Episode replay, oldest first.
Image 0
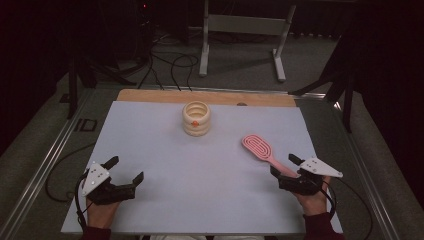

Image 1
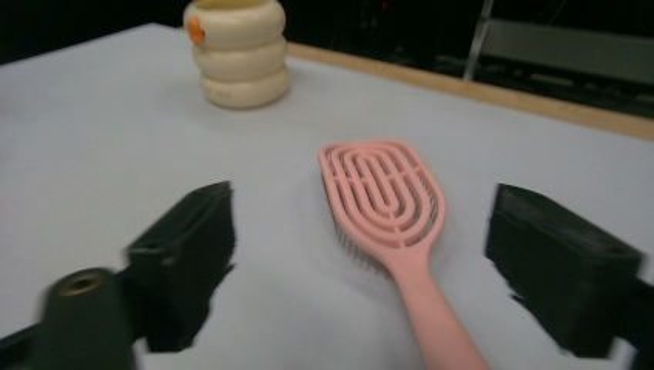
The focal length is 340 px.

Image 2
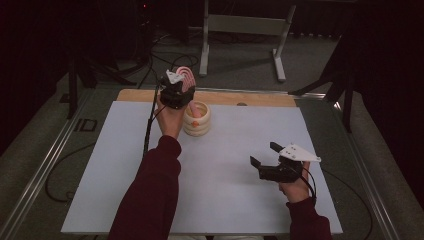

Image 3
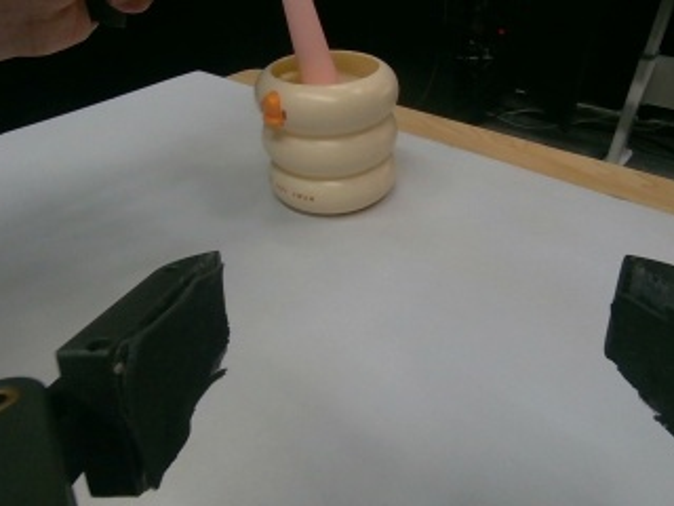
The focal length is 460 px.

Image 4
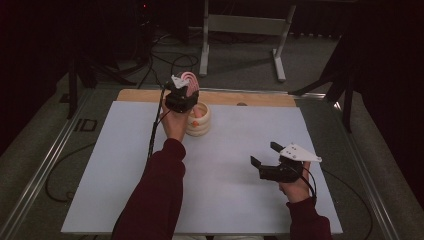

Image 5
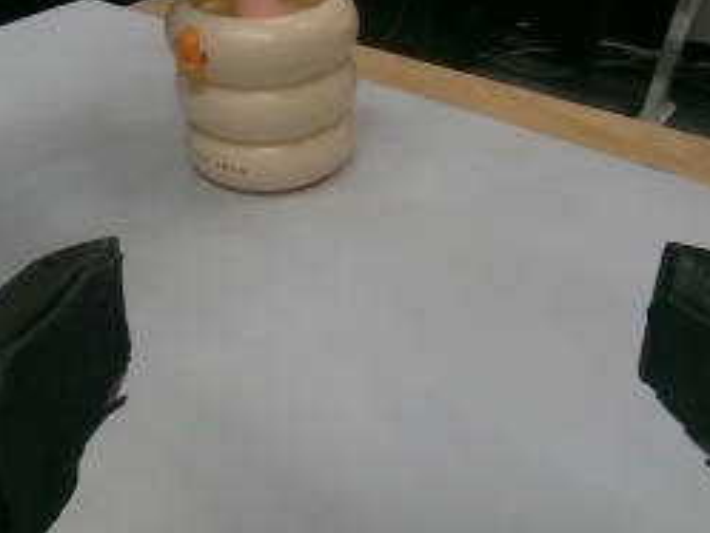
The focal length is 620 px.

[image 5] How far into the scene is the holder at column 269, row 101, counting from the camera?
30.7 cm
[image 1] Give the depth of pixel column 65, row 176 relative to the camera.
28.4 cm
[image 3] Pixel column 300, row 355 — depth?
25.2 cm
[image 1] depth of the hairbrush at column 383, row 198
22.4 cm
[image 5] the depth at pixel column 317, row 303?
28.5 cm
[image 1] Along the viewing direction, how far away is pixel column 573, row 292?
6.6 cm
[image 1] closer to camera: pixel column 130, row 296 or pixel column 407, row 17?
Pixel column 130, row 296
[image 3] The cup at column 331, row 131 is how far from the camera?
30.4 cm
